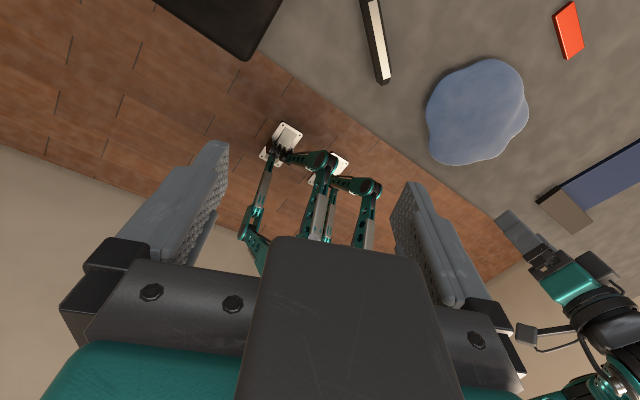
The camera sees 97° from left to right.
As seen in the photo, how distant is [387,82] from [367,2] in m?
0.118

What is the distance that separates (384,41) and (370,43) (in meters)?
0.020

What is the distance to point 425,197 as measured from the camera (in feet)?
0.470

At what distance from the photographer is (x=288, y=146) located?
1.281 metres

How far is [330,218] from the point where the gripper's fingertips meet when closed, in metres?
1.133

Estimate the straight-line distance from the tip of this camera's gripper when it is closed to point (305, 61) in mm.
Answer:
357

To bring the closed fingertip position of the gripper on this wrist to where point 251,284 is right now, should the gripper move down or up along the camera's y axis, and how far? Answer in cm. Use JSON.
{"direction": "down", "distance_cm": 3.0}

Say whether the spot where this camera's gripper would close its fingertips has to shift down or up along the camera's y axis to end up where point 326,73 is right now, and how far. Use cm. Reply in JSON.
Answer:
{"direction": "up", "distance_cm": 19.6}

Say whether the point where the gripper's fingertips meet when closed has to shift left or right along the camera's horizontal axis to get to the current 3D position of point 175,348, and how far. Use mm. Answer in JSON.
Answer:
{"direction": "left", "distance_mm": 26}

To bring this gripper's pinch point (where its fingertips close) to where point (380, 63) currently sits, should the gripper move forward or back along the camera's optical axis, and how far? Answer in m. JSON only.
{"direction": "forward", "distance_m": 0.274}

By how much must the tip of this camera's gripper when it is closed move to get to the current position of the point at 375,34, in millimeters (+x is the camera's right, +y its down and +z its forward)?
(81, -227, 250)

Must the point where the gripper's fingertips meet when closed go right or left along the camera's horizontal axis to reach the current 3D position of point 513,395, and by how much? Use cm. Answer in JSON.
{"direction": "right", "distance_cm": 4.5}

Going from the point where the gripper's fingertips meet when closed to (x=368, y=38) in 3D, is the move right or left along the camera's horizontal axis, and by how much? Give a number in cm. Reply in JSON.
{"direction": "right", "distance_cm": 7.5}

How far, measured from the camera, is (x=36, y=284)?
909 mm

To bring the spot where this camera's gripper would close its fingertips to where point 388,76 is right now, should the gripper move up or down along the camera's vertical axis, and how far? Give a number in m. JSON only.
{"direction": "up", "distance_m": 0.183}

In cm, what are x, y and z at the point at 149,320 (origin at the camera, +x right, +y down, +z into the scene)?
(-3.5, 2.5, 5.9)

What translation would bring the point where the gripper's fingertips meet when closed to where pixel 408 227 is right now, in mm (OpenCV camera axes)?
(46, 23, -17)

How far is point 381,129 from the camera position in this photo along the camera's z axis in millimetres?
541

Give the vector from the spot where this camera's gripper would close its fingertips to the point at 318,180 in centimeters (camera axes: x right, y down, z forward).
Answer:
(-0.2, -5.2, 73.6)

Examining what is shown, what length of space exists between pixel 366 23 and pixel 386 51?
0.048m
